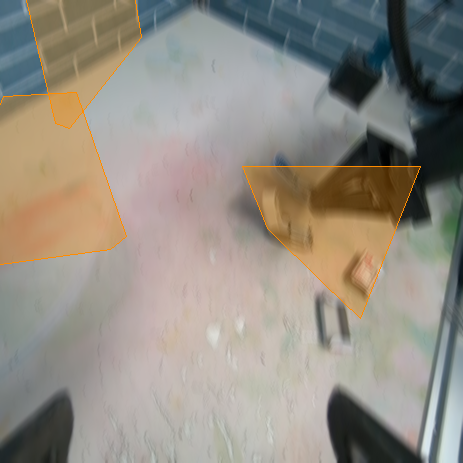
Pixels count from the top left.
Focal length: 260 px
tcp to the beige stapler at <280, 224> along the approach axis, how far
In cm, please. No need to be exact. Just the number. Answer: 27
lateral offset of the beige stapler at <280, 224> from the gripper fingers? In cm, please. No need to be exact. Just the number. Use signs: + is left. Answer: -12
